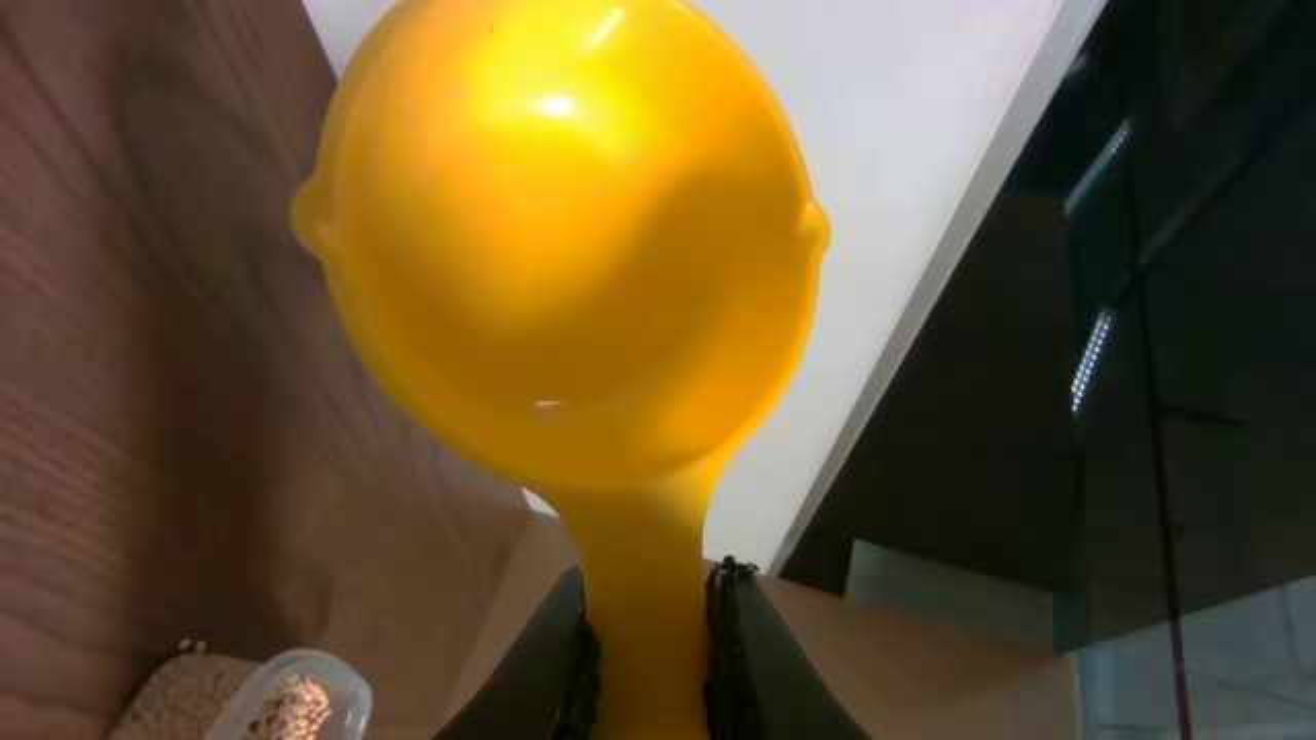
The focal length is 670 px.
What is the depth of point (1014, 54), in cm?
28.2
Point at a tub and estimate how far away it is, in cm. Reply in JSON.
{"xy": [301, 706], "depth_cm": 41.0}
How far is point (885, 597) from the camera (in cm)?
92.5
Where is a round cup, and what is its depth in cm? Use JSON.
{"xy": [558, 229], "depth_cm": 9.6}
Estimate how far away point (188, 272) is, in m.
0.32
